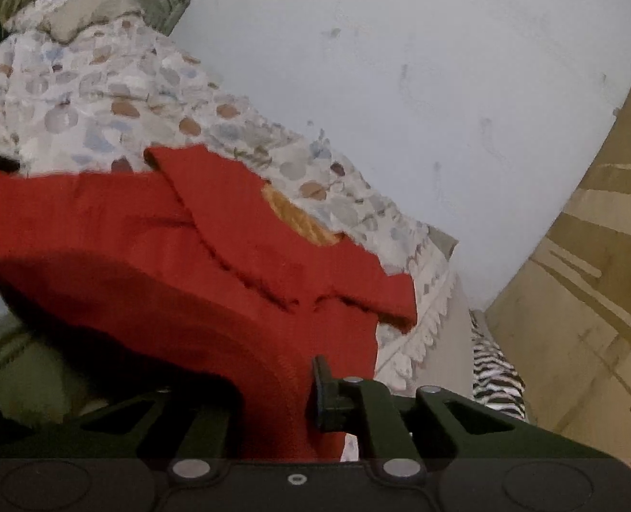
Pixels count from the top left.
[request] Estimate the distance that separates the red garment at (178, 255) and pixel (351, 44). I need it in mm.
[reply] ~1620 mm
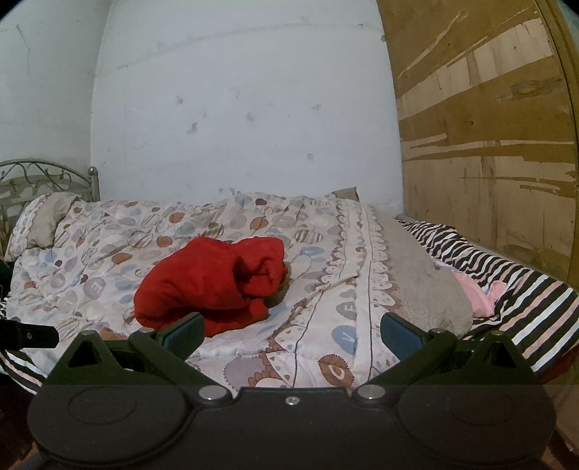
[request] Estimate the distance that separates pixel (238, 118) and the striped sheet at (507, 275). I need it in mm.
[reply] ~1728 mm
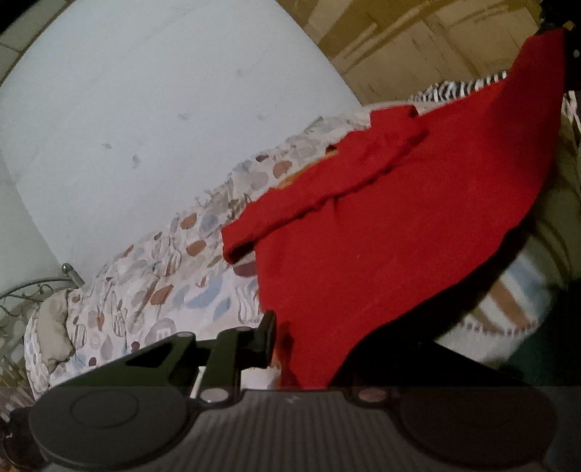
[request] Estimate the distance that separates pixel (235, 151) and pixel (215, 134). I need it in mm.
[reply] ~175 mm
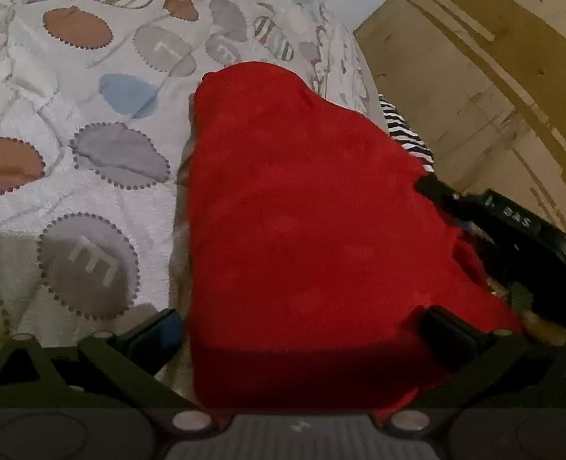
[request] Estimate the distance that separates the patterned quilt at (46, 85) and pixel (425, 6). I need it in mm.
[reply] ~1448 mm
